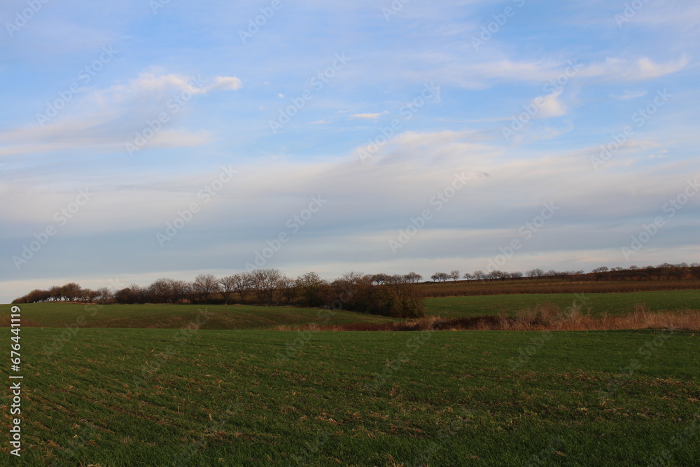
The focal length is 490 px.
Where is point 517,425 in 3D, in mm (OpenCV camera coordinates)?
(3166, 3622, 9305)

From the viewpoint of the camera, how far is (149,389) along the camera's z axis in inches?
505

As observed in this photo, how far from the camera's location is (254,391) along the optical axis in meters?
12.8

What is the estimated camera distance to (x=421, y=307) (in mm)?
67688

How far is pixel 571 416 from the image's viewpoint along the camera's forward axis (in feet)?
32.0

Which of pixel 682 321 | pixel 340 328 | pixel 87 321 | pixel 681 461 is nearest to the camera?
pixel 681 461

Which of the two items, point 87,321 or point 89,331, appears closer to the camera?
point 89,331

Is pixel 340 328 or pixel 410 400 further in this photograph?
pixel 340 328

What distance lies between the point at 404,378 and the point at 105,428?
7.74 metres

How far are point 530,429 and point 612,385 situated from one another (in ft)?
16.0

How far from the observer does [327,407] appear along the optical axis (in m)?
11.0

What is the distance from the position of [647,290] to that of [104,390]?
8549cm

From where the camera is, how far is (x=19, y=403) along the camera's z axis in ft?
37.2

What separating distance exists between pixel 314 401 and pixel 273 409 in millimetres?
1068

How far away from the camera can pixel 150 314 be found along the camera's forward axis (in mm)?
58031

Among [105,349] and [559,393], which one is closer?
[559,393]

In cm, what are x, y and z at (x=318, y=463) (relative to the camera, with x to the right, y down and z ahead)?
(-50, 358, 766)

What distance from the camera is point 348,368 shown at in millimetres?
15789

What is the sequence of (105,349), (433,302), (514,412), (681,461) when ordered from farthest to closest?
1. (433,302)
2. (105,349)
3. (514,412)
4. (681,461)

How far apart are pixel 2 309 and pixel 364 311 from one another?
46525mm

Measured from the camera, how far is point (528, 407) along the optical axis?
10.6 meters

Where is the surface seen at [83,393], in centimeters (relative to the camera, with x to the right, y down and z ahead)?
(-666, 401, 1233)

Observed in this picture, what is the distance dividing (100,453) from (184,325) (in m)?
47.2
